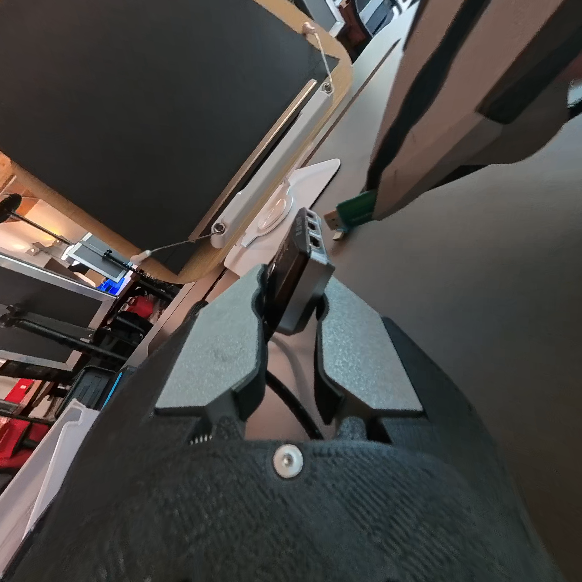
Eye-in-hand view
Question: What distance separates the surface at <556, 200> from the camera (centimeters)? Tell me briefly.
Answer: The camera sees the surface at <556, 200> at a depth of 13.8 cm.

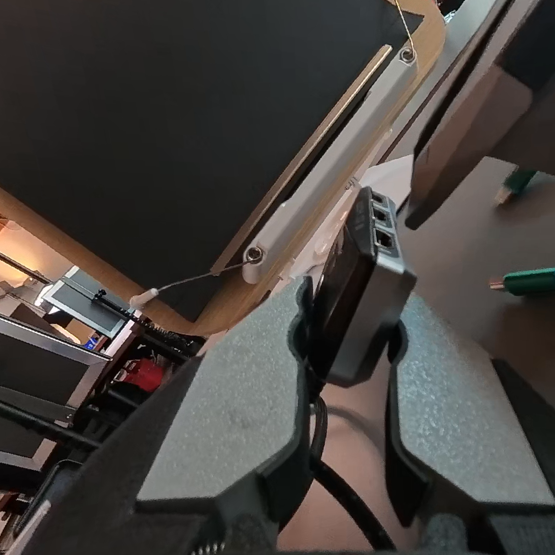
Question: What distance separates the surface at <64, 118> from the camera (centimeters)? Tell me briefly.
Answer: The camera sees the surface at <64, 118> at a depth of 34.0 cm.

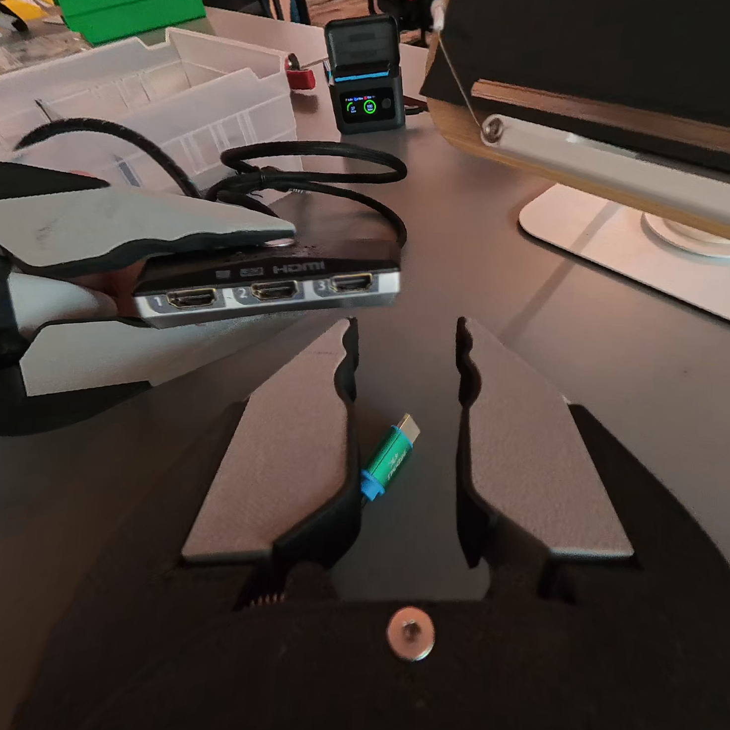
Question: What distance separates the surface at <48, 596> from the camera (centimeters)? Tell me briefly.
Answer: The camera sees the surface at <48, 596> at a depth of 19.2 cm.

